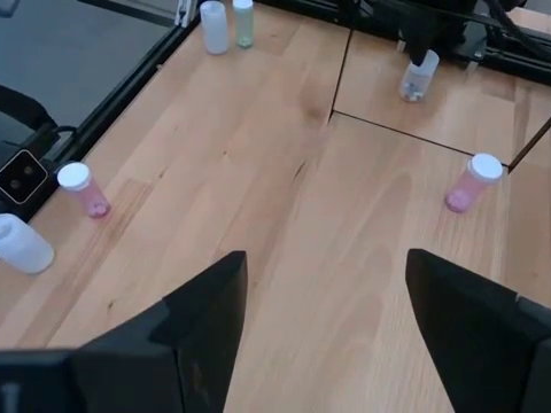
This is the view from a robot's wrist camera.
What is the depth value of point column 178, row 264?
About 365 mm.
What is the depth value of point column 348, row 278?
About 312 mm.
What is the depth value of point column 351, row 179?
About 366 mm.
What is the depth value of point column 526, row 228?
About 391 mm.
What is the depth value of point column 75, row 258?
About 367 mm.
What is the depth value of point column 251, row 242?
About 377 mm.
